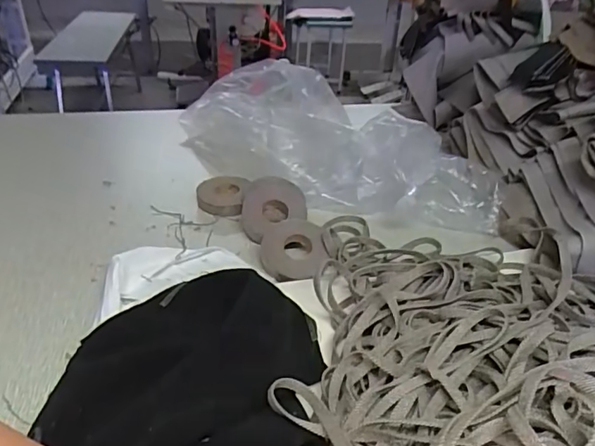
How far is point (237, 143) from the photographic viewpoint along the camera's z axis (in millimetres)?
878

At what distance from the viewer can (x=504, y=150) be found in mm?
844

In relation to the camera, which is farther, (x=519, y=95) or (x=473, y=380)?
(x=519, y=95)

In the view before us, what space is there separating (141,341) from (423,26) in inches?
36.30

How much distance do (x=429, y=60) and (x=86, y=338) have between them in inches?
33.22

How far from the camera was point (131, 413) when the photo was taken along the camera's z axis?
45.8 centimetres

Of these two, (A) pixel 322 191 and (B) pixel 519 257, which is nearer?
(B) pixel 519 257

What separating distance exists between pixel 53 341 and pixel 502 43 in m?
0.951

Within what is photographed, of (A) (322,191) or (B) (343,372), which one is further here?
(A) (322,191)

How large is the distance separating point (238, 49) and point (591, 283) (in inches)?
82.28

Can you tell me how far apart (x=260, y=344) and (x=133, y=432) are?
13.8cm

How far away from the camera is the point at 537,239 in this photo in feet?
2.258

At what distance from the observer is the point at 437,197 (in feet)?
2.557

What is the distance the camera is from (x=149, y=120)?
104.7cm

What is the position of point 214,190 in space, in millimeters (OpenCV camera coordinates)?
(-129, -51, 785)

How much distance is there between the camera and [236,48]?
2.363 metres

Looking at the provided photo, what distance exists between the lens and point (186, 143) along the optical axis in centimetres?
95.7

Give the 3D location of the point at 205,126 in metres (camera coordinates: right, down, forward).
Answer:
(-0.170, -0.180, 0.944)

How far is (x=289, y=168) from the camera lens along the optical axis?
2.722 feet

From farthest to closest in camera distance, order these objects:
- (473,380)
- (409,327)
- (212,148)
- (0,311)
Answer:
1. (212,148)
2. (0,311)
3. (409,327)
4. (473,380)

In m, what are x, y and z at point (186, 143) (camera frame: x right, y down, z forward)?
(-0.209, -0.150, 0.958)

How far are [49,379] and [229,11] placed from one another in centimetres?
211.4

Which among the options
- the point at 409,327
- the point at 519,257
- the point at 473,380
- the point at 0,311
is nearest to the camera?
the point at 473,380
